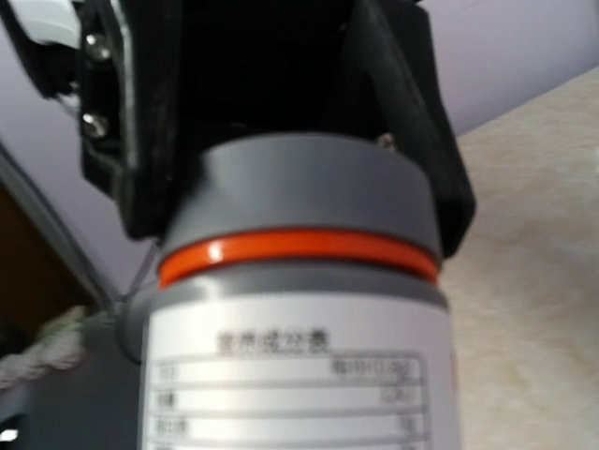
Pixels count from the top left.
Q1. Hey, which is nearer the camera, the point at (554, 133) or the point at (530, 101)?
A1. The point at (554, 133)

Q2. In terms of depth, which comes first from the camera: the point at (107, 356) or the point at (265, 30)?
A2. The point at (265, 30)

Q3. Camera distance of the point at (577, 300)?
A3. 15.2 in

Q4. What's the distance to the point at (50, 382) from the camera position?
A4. 27.1 in

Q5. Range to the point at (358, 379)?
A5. 2.0 in

